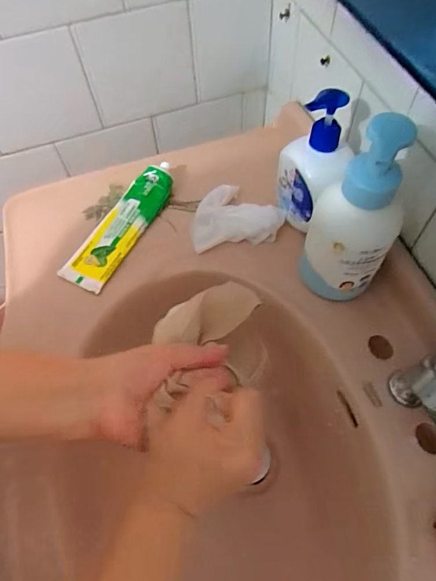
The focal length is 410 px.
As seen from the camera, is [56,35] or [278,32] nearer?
[56,35]

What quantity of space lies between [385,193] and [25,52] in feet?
1.53

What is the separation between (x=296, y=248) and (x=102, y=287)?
23.3cm

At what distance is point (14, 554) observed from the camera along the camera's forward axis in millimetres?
340

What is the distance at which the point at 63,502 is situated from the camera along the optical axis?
36.1cm

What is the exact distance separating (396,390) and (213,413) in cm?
20.6

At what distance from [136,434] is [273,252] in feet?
0.89

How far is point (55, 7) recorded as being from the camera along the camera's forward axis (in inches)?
20.98

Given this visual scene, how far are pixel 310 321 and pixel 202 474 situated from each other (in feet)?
0.72

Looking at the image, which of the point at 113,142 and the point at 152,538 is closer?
the point at 152,538

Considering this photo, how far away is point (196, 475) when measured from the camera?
0.968 ft

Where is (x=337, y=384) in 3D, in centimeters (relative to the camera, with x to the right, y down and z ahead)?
(12.2, 9.6, 42.2)

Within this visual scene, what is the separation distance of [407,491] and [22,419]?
0.33m

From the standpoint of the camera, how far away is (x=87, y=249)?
491 mm

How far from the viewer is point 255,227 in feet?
1.65

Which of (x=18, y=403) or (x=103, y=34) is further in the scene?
(x=103, y=34)

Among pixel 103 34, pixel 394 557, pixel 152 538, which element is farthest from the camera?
pixel 103 34

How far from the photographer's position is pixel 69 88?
56.6 cm

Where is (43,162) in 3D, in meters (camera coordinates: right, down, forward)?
(-0.267, -0.196, 0.633)

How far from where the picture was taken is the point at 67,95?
0.57 m

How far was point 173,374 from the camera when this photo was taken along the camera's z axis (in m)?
0.34

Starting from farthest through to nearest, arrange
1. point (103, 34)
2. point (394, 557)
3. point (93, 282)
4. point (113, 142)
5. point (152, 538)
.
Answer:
1. point (113, 142)
2. point (103, 34)
3. point (93, 282)
4. point (394, 557)
5. point (152, 538)

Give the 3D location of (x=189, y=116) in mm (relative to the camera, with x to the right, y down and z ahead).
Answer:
(-45, -278, 662)
